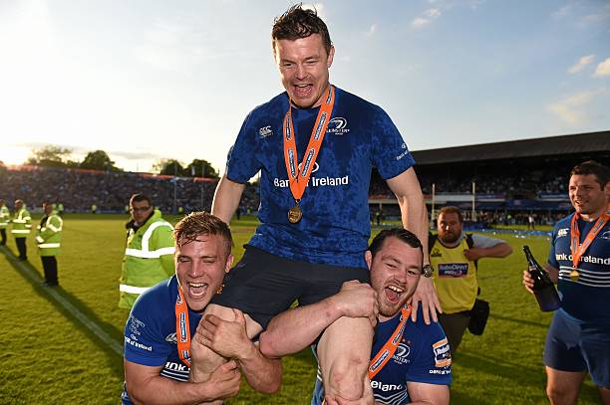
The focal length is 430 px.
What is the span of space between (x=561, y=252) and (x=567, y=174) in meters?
57.6

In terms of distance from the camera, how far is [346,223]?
9.82 feet

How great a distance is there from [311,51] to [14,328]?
828 cm

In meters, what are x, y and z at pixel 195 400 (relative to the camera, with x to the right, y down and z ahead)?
(-0.74, 1.34, 2.93)

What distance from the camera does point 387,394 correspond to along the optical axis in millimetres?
3637

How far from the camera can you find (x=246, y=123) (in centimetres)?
342

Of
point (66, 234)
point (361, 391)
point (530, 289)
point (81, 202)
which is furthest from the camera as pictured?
point (81, 202)

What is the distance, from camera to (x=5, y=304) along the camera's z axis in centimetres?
995

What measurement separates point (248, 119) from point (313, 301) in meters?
1.50

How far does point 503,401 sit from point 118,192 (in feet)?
241

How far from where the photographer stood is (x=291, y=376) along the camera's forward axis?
632 cm

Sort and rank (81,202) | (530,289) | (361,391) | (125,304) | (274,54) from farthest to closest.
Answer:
(81,202) > (125,304) > (530,289) > (274,54) > (361,391)

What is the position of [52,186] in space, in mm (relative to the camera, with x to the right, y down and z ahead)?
(-38472, -2428, 66000)

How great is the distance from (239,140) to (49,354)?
5.64m

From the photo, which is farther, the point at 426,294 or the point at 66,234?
the point at 66,234

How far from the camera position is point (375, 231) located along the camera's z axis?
1375 inches

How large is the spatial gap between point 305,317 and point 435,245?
467 cm

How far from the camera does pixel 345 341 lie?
256 centimetres

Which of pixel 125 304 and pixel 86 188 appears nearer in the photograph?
pixel 125 304

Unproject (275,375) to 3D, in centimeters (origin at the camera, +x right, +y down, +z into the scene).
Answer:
(-21, 123, 306)

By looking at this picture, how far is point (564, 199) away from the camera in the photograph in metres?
49.7

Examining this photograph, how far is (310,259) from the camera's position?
2988 millimetres

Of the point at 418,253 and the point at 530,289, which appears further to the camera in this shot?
the point at 530,289
